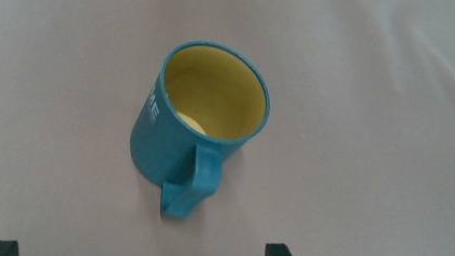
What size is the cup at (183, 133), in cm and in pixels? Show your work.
Actual span ≈ 11.6 cm
Edges: (150, 180), (242, 55)
Apparent span = √((242 − 150)² + (180 − 55)²) = 155 px
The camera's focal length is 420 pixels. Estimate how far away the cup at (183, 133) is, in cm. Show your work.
Depth = focal length × actual span ÷ apparent span = 420 × 11.6 ÷ 155 = 31.4 cm
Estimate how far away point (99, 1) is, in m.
0.417
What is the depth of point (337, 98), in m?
0.451
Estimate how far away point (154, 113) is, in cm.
27.9
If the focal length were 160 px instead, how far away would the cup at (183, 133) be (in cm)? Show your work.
Depth = focal length × actual span ÷ apparent span = 160 × 11.6 ÷ 155 = 12.0 cm
